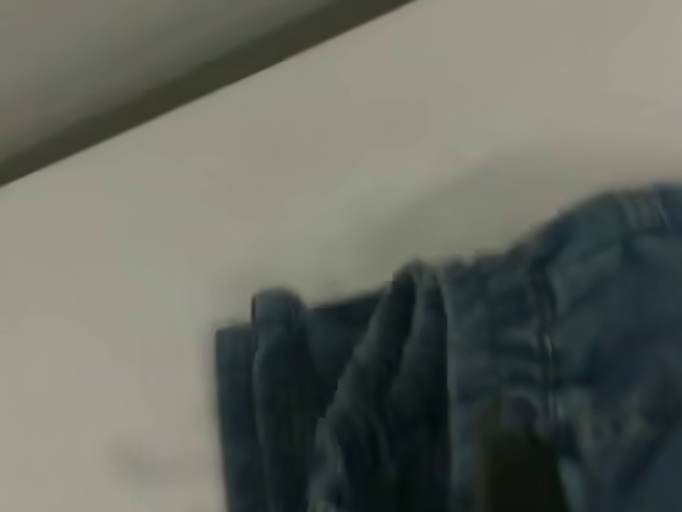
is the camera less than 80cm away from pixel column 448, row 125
Yes.
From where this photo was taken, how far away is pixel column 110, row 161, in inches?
About 19.4in.
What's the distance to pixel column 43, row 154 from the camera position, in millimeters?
About 605mm.
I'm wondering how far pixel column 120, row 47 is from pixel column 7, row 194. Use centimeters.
About 11.0cm.
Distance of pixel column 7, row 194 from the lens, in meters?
About 0.489m.
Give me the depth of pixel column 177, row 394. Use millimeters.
About 460mm.
